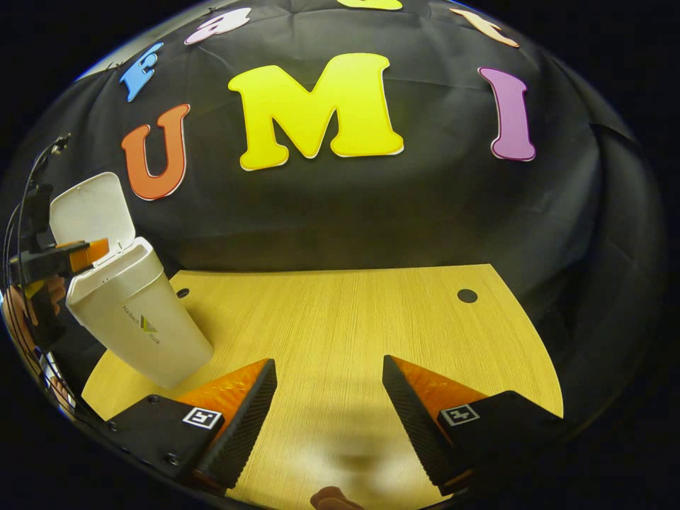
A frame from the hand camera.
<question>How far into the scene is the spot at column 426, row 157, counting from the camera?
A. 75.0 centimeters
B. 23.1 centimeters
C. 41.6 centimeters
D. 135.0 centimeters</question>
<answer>C. 41.6 centimeters</answer>
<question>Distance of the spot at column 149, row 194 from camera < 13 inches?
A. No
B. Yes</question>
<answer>A. No</answer>
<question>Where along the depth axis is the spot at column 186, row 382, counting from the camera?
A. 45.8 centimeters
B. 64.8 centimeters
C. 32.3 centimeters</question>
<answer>C. 32.3 centimeters</answer>
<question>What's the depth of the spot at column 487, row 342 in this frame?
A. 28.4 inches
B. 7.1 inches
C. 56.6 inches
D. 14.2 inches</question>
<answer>D. 14.2 inches</answer>
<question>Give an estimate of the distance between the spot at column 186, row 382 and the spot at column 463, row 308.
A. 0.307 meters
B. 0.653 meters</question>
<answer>B. 0.653 meters</answer>
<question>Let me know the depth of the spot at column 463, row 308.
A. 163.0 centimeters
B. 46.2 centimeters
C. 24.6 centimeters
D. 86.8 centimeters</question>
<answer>B. 46.2 centimeters</answer>
